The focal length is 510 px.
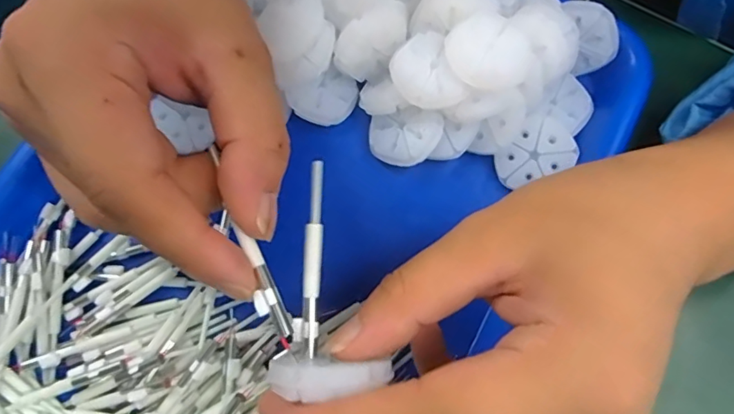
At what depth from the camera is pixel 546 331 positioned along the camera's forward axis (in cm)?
13.0

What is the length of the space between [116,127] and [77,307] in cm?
14.3

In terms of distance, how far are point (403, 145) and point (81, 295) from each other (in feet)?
0.555

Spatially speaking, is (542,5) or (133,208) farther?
(542,5)

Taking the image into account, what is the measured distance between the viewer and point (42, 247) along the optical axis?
24.3 cm

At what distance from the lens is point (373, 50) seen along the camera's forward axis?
24.5 cm

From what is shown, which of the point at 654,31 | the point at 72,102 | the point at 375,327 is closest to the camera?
the point at 72,102

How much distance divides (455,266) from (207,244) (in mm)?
74

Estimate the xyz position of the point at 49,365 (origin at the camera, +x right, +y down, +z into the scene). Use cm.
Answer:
(-14.1, 7.0, 22.4)

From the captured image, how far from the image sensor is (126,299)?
0.236 m

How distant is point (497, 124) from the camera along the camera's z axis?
0.244 meters

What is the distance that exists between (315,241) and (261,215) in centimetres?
2.3

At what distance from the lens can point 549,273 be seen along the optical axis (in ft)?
0.465

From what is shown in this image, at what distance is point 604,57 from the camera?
0.254 m

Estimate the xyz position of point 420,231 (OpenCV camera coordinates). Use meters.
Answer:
(0.028, 0.013, 0.262)

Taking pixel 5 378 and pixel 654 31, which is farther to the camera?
pixel 654 31

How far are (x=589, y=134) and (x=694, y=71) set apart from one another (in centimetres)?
9.7

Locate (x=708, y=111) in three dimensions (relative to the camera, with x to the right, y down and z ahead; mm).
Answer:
(156, -44, 232)

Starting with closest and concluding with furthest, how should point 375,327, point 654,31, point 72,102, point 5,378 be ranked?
point 72,102 < point 375,327 < point 5,378 < point 654,31

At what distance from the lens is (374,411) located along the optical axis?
0.128 metres

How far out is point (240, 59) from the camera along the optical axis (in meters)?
0.165

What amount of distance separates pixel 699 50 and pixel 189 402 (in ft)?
1.078

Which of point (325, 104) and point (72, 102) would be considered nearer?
point (72, 102)
